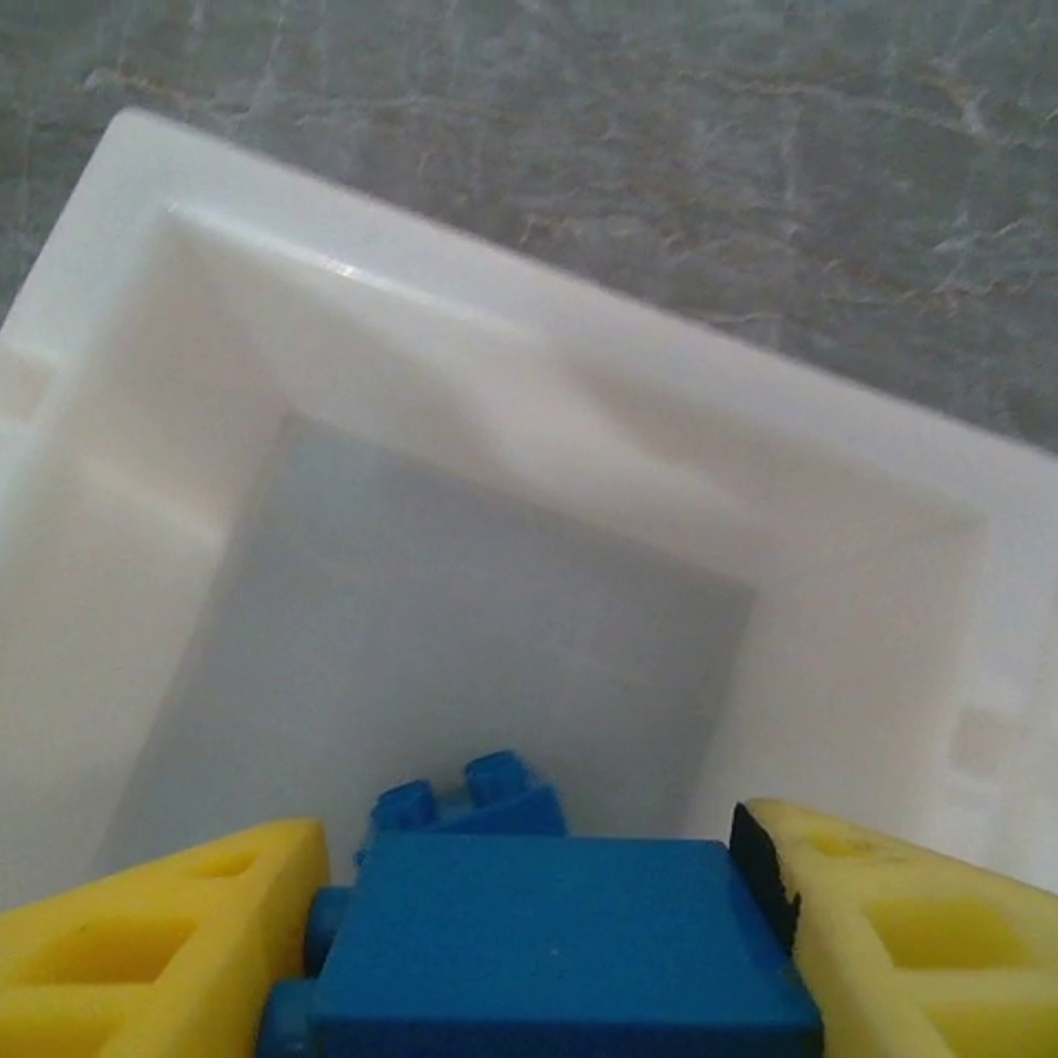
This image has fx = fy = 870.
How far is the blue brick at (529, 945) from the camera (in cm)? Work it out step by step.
True span ≈ 3.7 cm
Edge pixels: (333, 945), (779, 945)
Span in the image = 779 - 333 = 446 px
Depth = focal length · true span / span in the image = 870 · 3.7 / 446 = 7.2 cm
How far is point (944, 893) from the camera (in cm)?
7.0
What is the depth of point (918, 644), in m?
0.103
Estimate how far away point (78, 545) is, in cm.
10.5
